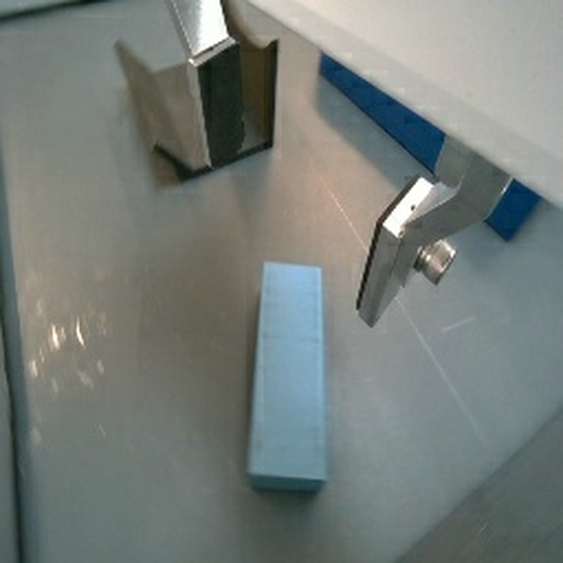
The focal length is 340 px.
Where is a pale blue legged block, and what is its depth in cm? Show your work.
Location: (289, 427)
Edge pixels: (256, 376), (324, 376)
Apparent size = 324 - 256 = 68 px
Real size ≈ 3.9 cm
Depth = focal length × real size / apparent size = 340 × 3.9 / 68 = 19.5 cm
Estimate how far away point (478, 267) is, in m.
0.27
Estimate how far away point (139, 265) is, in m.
0.25
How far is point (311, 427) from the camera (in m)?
0.18
